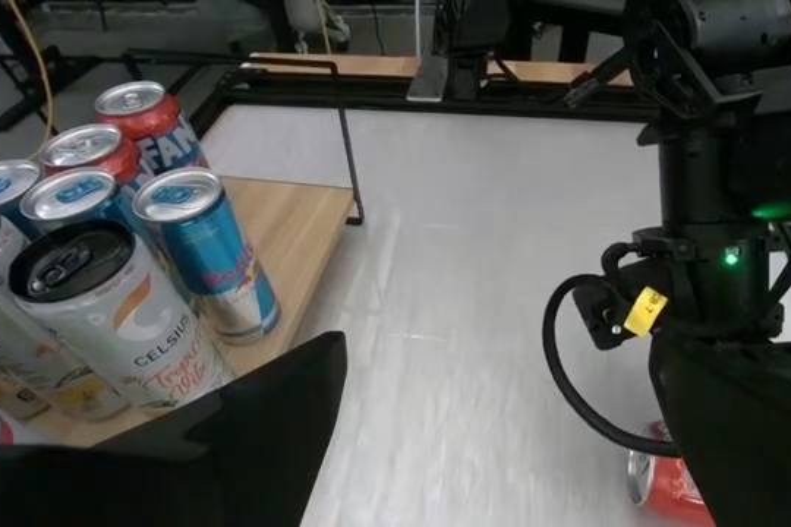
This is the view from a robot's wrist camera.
Left or right of the claw is the tall can seen at (135, 107)? -> Left
Left or right of the claw is the silver can seen at (9, 177)? -> Left
How much up-down offset separates the tall can seen at (135, 107) from the TCP's approach line in the tool frame? Roughly is fine. -> Up 5 centimeters
